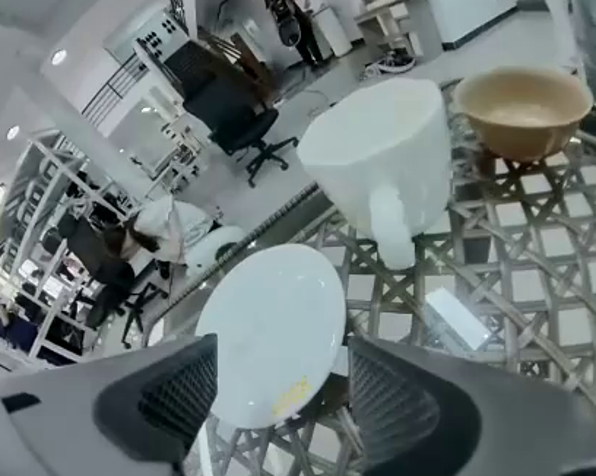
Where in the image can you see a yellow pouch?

yellow pouch not visible

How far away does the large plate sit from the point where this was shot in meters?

0.18 m

